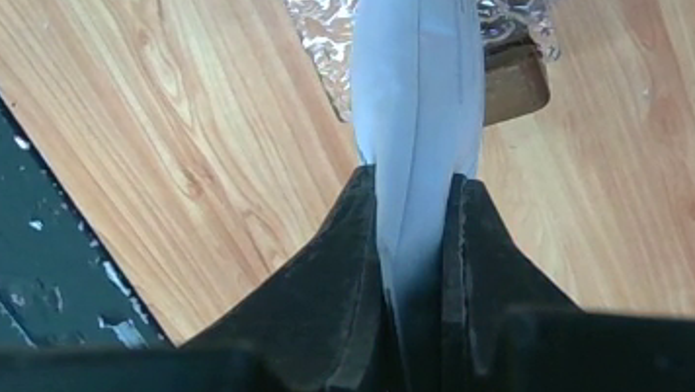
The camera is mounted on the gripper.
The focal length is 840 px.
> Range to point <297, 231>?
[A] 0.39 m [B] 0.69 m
[A] 0.39 m
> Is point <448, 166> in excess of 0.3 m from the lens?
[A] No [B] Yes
[A] No
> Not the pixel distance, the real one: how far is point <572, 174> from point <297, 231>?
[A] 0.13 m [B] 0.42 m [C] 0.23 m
[A] 0.13 m
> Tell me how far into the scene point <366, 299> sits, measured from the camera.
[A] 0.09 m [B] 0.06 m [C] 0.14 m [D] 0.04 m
[A] 0.09 m
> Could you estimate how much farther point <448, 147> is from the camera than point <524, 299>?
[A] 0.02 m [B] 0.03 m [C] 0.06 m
[C] 0.06 m
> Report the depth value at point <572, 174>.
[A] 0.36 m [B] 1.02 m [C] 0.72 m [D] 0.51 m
[A] 0.36 m
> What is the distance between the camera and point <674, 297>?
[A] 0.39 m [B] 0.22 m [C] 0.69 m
[A] 0.39 m
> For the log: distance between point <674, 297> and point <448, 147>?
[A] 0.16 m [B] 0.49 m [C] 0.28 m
[C] 0.28 m
